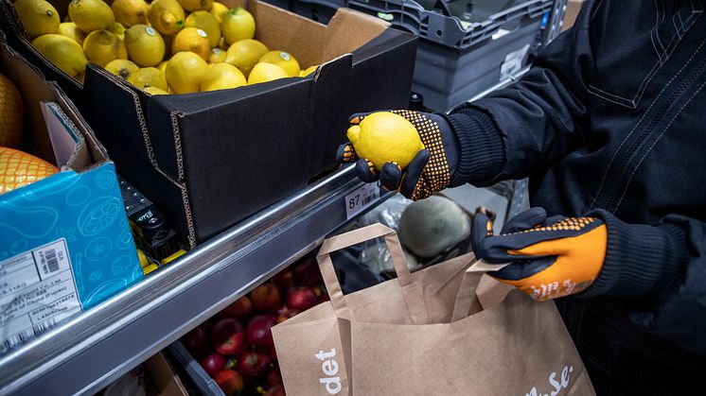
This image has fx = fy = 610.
The range from the camera to the grey plastic crate at (470,66) is 1069 millimeters.
Measured from the camera, the farther of the paper bag handle at (356,240) and the black and orange work glove at (543,251) is the paper bag handle.
The yellow lemon at (385,139) sits 761 millimeters from the camera.
